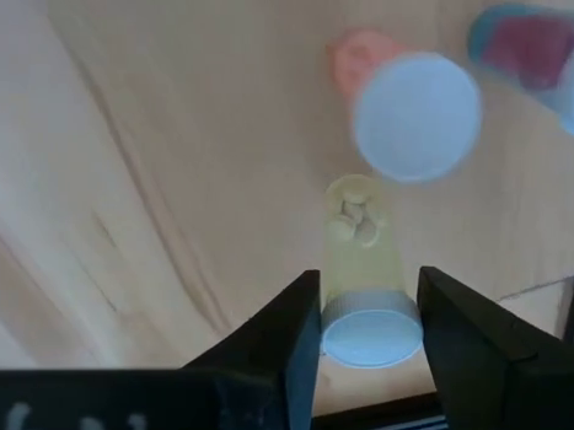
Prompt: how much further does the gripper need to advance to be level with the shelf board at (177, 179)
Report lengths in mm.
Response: 95 mm.

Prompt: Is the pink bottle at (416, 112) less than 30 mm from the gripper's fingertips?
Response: No.

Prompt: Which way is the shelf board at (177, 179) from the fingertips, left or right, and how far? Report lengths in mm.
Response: Left 84 mm.

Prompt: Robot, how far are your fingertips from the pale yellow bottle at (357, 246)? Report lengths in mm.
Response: 13 mm.

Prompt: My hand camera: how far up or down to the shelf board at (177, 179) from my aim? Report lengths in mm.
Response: Up 4 mm.

